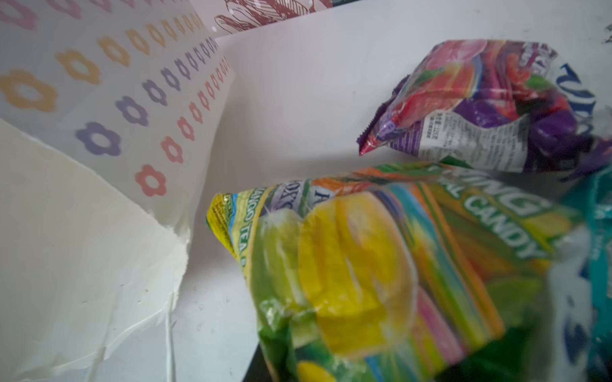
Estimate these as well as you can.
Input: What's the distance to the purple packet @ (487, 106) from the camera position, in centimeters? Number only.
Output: 12.0
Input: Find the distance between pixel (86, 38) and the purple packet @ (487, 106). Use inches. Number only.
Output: 7.6
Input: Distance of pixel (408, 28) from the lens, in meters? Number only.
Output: 0.268
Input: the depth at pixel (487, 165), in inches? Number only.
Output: 5.8
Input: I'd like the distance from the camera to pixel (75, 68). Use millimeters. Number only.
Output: 89
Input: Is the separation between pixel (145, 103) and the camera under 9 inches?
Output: Yes
